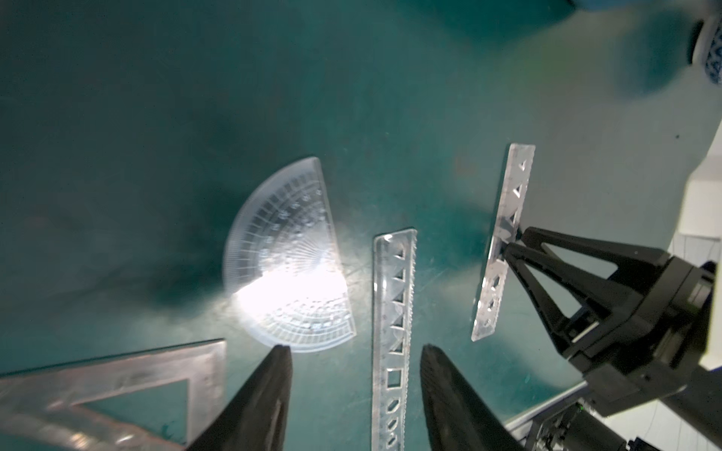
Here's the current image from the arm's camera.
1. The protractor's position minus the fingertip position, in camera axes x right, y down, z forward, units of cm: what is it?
(-3.4, -3.2, 3.0)
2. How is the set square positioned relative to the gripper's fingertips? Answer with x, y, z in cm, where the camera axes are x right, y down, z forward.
(-9.9, 1.0, 0.8)
